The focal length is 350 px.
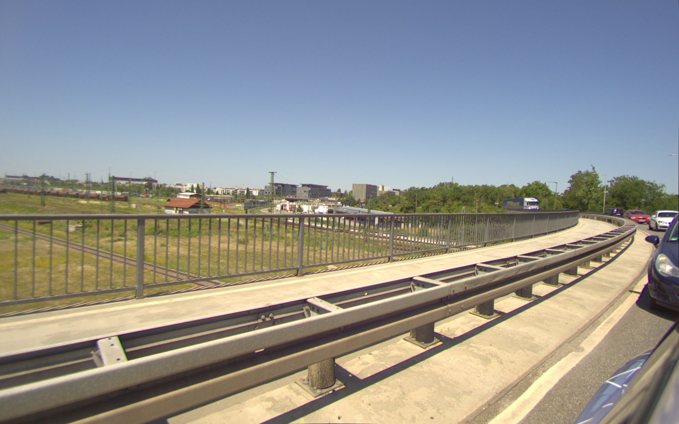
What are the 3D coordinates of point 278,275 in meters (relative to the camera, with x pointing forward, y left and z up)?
(41.12, 6.56, -7.57)

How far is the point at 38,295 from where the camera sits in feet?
98.9

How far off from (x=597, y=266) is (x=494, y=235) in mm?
3182

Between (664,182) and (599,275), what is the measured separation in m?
88.8

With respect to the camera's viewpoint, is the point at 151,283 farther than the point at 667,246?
Yes

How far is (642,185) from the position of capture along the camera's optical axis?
2799 inches

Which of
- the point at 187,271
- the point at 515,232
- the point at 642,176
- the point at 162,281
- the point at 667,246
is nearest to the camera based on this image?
the point at 667,246

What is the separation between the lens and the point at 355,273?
4460cm

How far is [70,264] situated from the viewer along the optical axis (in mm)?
41935

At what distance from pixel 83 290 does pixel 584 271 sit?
124 feet

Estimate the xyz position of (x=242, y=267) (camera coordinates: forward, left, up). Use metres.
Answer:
(44.70, 11.77, -7.29)

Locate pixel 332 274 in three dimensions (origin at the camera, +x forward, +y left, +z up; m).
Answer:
(43.16, 0.30, -7.92)

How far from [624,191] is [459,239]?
8487 cm

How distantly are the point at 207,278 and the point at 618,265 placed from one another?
3852 cm

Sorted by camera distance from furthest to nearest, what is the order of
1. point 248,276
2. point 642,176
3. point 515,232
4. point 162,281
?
1. point 642,176
2. point 248,276
3. point 162,281
4. point 515,232

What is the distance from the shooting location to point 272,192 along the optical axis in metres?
75.8

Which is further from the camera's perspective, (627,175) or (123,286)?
(627,175)

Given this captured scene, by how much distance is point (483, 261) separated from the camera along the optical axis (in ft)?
25.9

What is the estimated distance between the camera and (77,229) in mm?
71811

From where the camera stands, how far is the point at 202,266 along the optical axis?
44422 mm

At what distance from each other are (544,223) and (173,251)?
52177 millimetres

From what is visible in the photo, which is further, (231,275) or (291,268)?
(291,268)

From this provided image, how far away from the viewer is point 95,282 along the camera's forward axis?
34.8 meters
